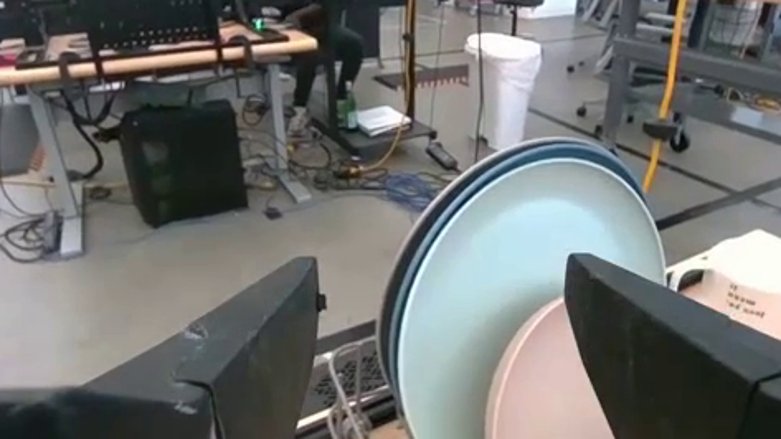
What is the Euclidean distance from the gripper fingertips to the racked plates at (506, 286)? Report lengths in mm. Answer: about 305 mm
